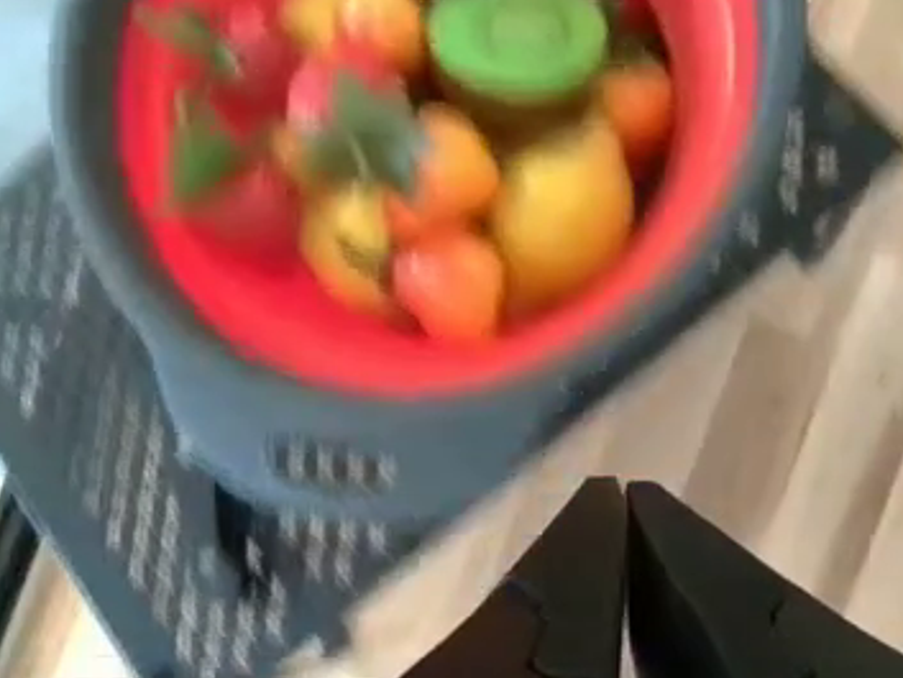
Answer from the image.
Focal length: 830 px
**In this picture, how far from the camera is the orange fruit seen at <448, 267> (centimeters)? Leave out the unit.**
22.8

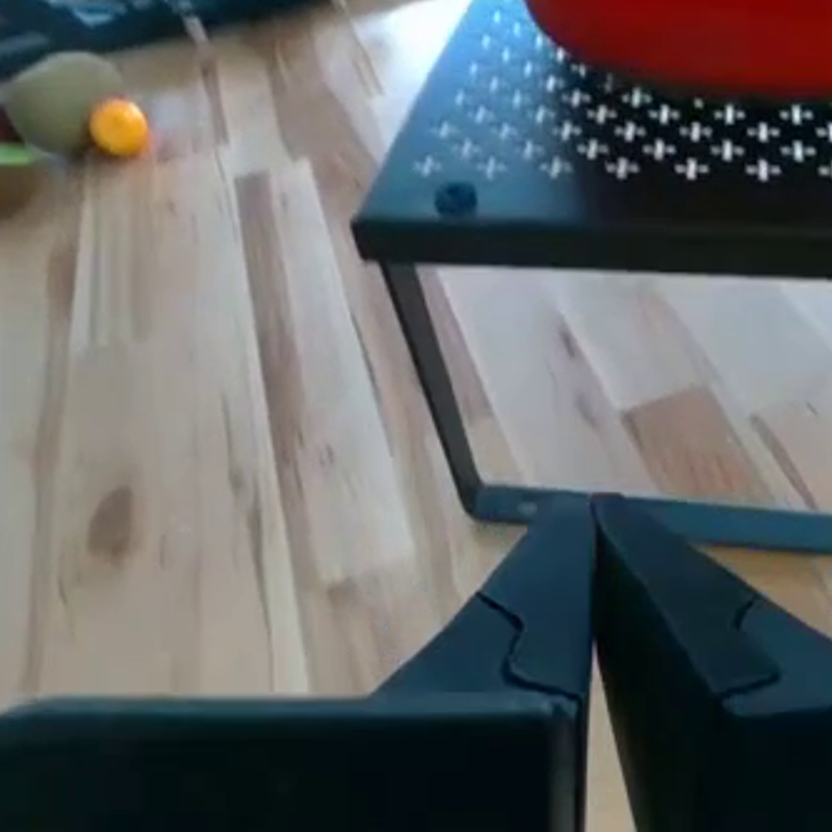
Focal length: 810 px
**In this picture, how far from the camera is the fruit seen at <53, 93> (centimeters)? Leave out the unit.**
47.8

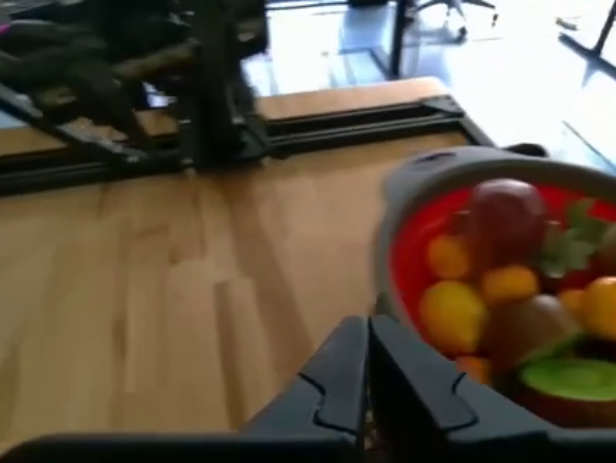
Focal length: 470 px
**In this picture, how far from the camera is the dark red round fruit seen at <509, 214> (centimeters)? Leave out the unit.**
24.8

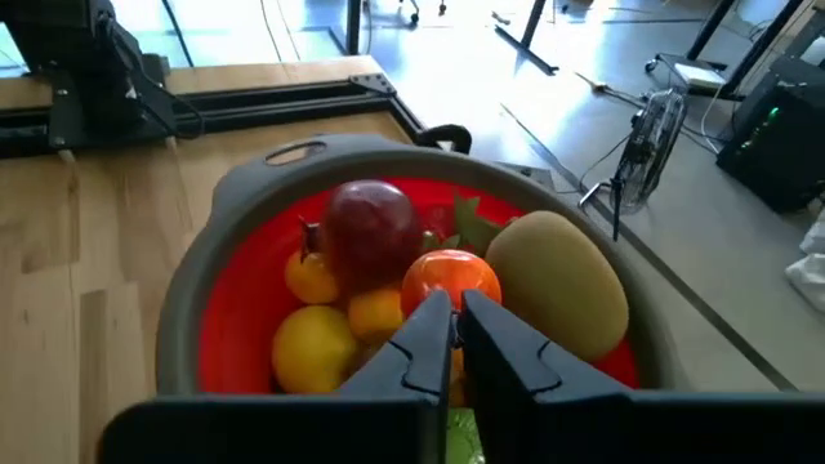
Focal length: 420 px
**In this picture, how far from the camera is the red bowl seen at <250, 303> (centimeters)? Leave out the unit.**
18.5

